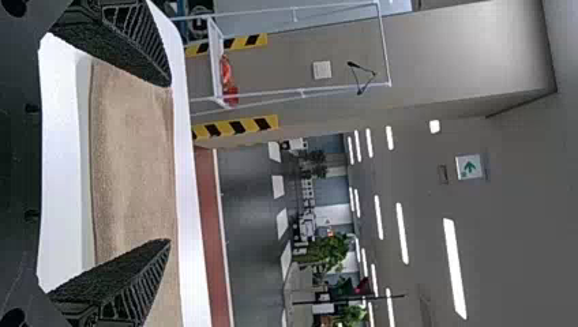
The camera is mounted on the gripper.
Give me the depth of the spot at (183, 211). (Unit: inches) ~20.2 inches
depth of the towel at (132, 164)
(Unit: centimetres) ~38.8 centimetres
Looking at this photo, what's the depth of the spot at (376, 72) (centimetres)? ~208.0 centimetres
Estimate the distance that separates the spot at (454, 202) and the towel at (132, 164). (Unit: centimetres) ~402.2 centimetres
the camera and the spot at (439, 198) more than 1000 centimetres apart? No
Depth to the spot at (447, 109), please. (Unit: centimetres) ~231.9 centimetres
